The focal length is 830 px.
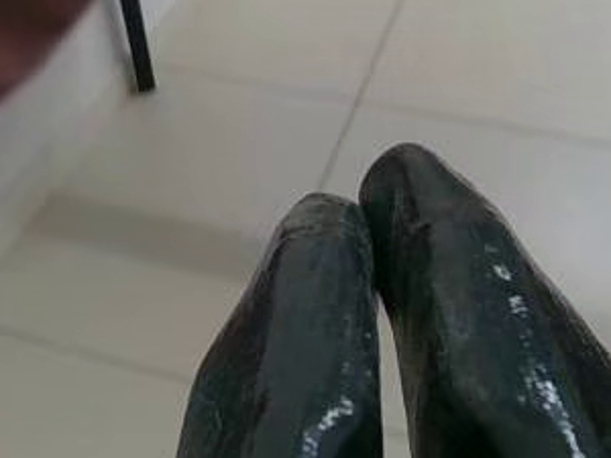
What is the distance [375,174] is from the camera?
9.5cm

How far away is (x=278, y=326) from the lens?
0.070m

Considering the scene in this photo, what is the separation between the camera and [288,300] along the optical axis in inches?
2.86

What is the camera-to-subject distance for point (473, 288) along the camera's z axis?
2.77 inches

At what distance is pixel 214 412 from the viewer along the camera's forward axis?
0.068 meters

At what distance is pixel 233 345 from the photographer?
7.2 centimetres

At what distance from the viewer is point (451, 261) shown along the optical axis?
73mm
